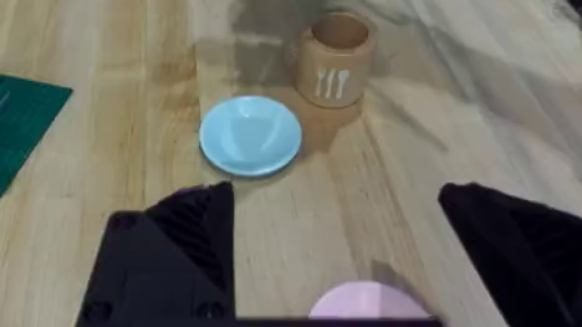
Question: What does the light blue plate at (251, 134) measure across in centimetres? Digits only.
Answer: 8.0

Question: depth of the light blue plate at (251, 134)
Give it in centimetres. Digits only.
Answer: 36.0

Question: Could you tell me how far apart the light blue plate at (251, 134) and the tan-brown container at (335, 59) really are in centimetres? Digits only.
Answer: 8.6

